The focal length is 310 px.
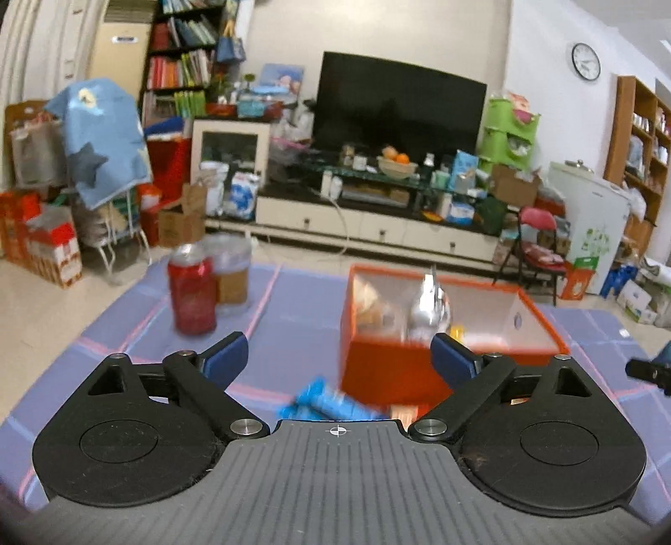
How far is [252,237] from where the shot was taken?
5.478 ft

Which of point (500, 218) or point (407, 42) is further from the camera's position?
point (407, 42)

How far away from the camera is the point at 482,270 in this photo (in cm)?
175.7

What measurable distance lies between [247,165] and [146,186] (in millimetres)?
609

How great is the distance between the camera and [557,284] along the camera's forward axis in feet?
5.560

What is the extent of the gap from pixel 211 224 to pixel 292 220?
470mm

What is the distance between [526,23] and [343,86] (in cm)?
163.4

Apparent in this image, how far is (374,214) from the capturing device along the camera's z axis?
63.93 inches

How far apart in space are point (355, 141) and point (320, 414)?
174.2cm

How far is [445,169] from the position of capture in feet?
5.453

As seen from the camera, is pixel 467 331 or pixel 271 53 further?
pixel 271 53

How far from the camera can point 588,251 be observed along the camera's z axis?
1.647 meters

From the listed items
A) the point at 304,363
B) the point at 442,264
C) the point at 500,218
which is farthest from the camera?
the point at 442,264

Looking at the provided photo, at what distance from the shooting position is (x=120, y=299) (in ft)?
1.408

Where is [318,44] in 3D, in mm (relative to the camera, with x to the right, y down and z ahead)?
(-172, -1538, 1812)

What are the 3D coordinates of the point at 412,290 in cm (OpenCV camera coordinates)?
(10.3, 4.1, 45.5)

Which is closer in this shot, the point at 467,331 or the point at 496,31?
the point at 467,331

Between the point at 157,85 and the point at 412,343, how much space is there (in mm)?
2328

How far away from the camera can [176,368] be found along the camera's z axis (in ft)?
0.272

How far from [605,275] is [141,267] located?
294.8 cm

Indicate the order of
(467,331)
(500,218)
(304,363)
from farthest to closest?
(500,218) > (467,331) > (304,363)

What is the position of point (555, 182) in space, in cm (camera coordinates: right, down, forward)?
(153.4, -58.2, 183.0)

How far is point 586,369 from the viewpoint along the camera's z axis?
16.75 inches
